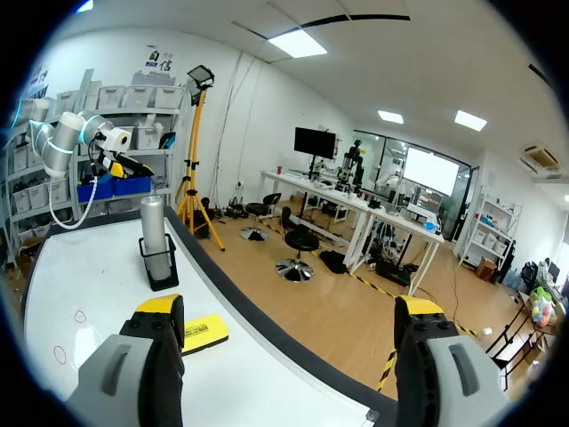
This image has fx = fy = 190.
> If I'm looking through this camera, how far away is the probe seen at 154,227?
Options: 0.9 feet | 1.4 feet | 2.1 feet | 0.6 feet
0.9 feet
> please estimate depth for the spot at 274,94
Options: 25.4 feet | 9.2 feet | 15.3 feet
9.2 feet
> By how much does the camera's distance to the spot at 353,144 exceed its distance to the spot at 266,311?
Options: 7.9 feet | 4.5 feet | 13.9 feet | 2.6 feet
13.9 feet
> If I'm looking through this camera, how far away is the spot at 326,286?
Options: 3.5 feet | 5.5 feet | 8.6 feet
5.5 feet
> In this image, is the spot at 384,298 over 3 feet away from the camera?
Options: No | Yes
Yes
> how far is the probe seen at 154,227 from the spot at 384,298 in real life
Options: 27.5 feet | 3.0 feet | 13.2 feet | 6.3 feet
6.3 feet
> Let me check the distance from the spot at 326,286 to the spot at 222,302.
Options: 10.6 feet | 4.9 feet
4.9 feet
